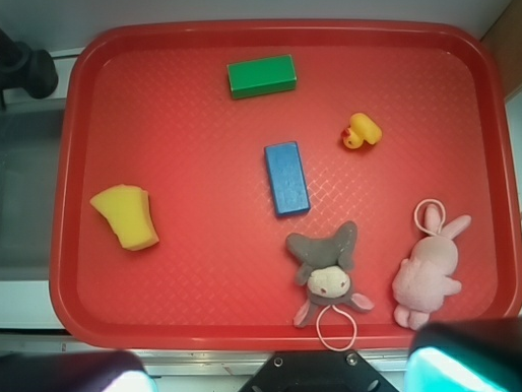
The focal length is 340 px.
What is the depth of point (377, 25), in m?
0.333
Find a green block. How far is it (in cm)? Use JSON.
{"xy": [262, 75], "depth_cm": 32.4}
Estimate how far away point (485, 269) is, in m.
0.316
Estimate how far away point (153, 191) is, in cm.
31.9
